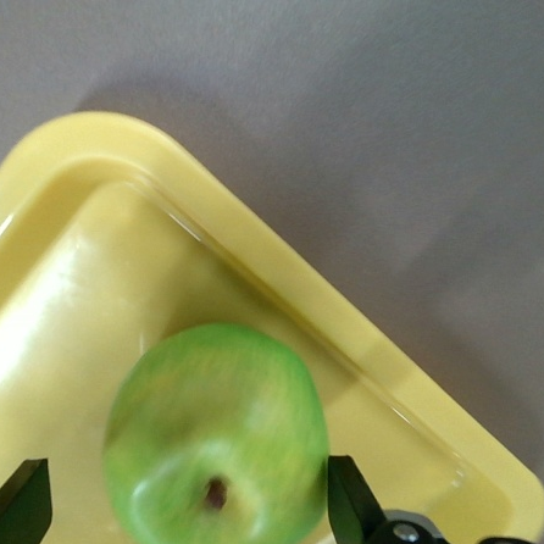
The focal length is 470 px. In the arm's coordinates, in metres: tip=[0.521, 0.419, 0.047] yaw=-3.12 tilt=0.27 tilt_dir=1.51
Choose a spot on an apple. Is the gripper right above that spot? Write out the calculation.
Apple: pixel (216, 479)
Where the gripper would land: (190, 466)
Offset right in the picture: about 0.010 m
Offset up in the picture: about 0.014 m, after correcting for the viewing angle (in raw pixels, the point is below the landing spot)
Picture right, in the arm's axes = (cos(yaw), sin(yaw)) = (cos(-3.12), sin(-3.12)) = (-1.000, -0.022)
Picture up, in the arm's axes = (-sin(yaw), cos(yaw)) = (0.022, -1.000)
Move = offset right * picture right + offset up * picture up = 0.010 * (-1.000, -0.022) + 0.014 * (0.022, -1.000) = (-0.010, -0.014) m
Target = tip + move = (0.521, 0.419) + (-0.010, -0.014) = (0.511, 0.405) m
Length of the move = sqrt((-0.010)^2 + (-0.014)^2) = 0.017 m
Lined up (within 0.02 m)? 0.017 < 0.02, so yes
